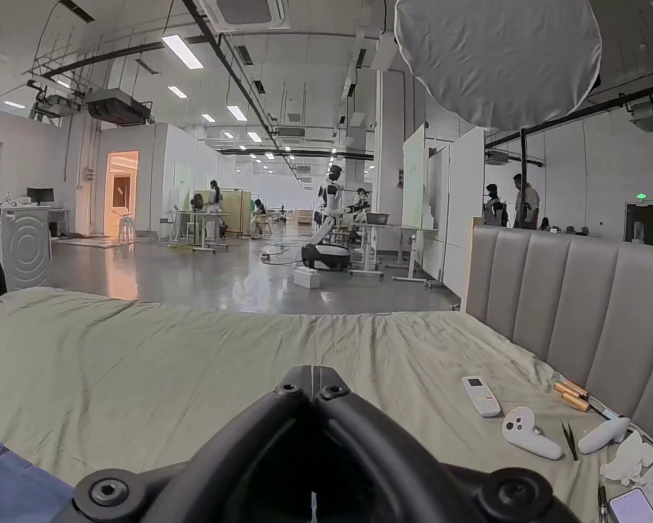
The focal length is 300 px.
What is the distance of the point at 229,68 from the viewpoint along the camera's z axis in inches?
178.32

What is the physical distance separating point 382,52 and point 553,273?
4.479 metres

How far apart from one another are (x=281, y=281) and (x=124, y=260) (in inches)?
107.97

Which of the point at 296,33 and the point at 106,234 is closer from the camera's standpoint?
the point at 296,33

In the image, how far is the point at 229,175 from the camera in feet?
22.969

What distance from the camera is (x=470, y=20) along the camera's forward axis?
0.758 metres

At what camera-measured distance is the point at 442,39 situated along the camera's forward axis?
34.78 inches

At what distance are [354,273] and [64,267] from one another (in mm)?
4221

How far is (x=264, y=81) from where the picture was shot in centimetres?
669.5

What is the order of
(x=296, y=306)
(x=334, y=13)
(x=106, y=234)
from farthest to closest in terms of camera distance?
(x=106, y=234) > (x=334, y=13) > (x=296, y=306)

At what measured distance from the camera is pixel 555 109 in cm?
81.8

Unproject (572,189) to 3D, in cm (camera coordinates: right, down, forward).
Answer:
(650.2, -175.0, 587.5)

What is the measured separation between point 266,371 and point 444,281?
3.131 meters

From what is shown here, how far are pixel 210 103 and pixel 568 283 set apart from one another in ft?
27.499

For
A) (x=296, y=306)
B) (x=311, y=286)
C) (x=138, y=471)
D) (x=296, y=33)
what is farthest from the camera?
(x=296, y=33)

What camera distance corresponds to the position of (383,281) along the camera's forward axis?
3.846 meters

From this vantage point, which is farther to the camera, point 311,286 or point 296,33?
point 296,33

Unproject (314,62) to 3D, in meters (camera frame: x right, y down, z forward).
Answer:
(-0.240, -4.680, 5.964)

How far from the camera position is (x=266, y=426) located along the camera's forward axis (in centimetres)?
7.3

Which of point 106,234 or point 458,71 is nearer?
point 458,71

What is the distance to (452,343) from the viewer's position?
0.823 meters

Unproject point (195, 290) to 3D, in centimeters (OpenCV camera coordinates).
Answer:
(-140.6, 32.6, 299.1)

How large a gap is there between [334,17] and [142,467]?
21.446ft
